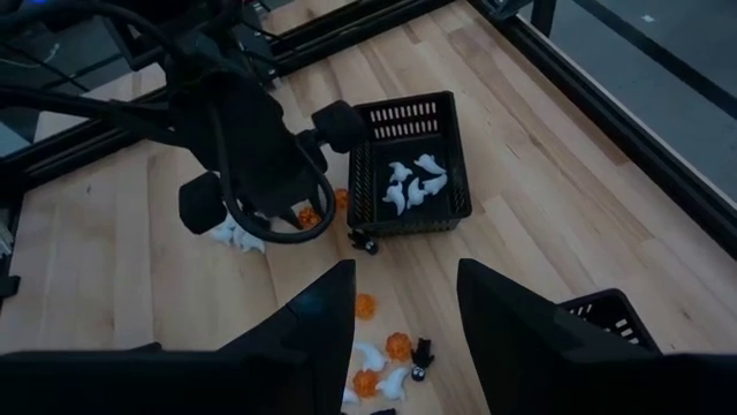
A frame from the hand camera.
From the lens, the spot at pixel [302, 128] is about 19.5 inches away.
The spot at pixel [348, 23] lies at roughly 22.6 inches from the camera.
The vector from the spot at pixel [302, 128] to the spot at pixel [437, 309] has a length of 11.5 inches.
In this image, the depth of the spot at pixel [591, 115] is roughly 16.0 inches.
The distance between the lens and the spot at pixel [575, 78] is 16.6 inches.
Of the spot at pixel [347, 332] and the spot at pixel [437, 309], the more distant from the viewpoint is the spot at pixel [437, 309].
In camera coordinates, the spot at pixel [683, 189] has a depth of 13.2 inches.
